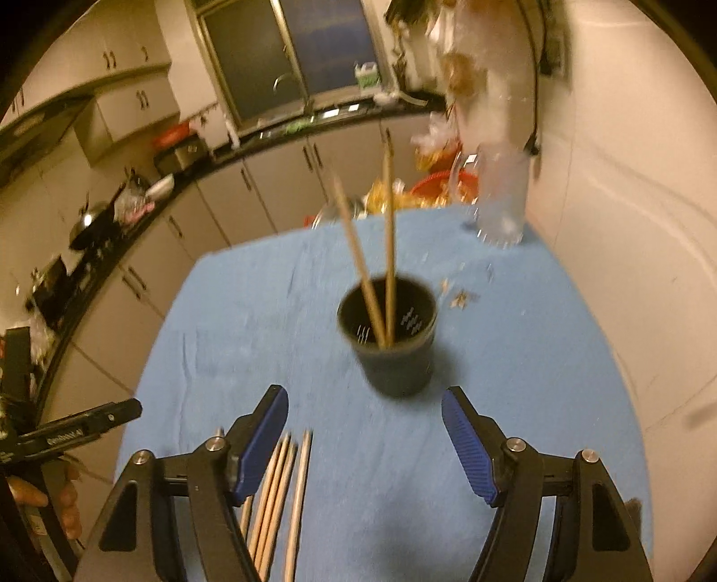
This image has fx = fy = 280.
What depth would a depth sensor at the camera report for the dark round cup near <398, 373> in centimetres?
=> approx. 22.7 cm
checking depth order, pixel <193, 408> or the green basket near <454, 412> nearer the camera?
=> not in the image
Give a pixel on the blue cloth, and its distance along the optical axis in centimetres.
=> <515, 358>, 26.5 cm
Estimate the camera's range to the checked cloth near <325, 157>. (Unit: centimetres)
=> can't see any checked cloth
